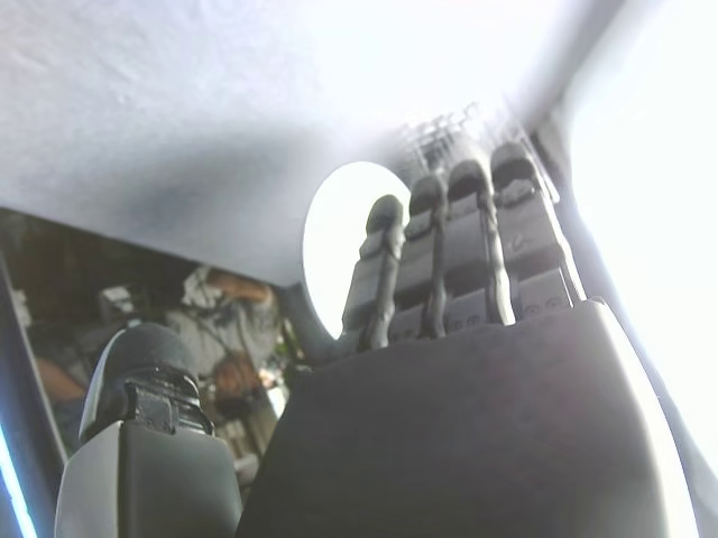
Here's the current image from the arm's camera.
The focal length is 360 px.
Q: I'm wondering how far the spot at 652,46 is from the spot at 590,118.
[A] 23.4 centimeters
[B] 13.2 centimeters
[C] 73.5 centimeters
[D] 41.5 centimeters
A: [B]
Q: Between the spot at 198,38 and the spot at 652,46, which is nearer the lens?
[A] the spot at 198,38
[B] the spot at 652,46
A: [A]
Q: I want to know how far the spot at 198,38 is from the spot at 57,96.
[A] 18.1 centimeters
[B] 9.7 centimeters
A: [B]
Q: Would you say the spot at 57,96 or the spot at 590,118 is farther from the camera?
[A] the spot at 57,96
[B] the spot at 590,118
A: [B]
